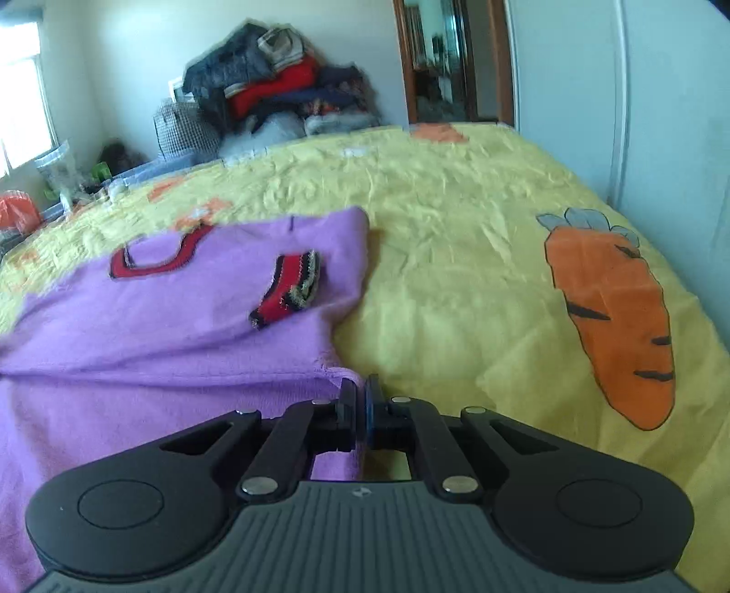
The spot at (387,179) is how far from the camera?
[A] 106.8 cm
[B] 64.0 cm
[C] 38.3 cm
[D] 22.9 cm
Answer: [C]
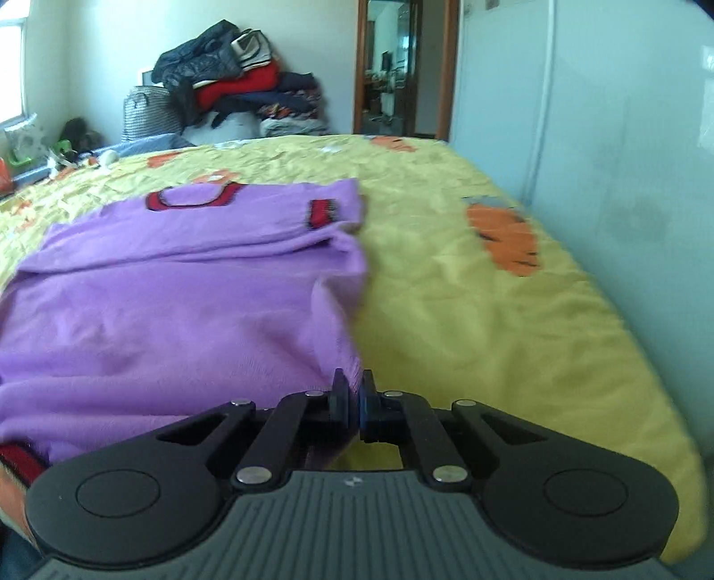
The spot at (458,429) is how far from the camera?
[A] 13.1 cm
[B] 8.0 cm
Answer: [B]
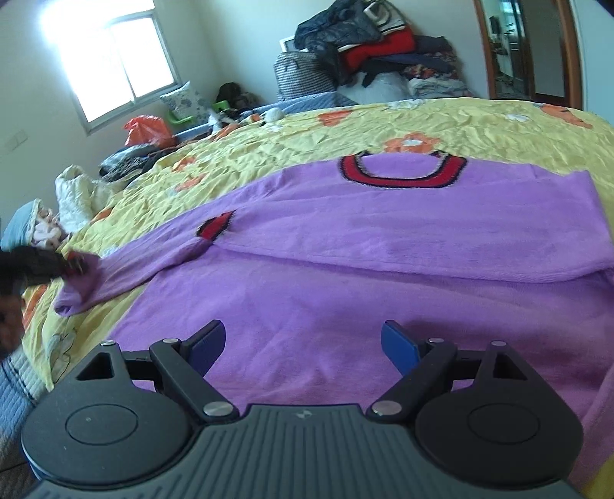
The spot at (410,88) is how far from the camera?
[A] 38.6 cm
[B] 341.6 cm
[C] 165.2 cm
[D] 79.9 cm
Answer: [C]
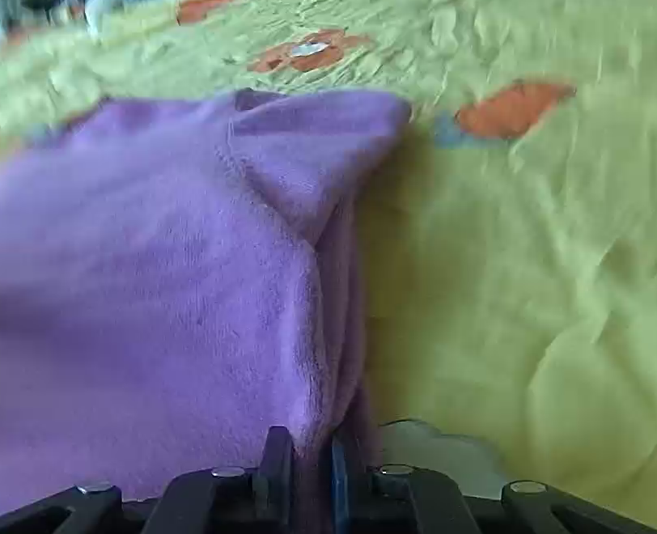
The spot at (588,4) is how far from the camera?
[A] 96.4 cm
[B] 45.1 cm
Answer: [B]
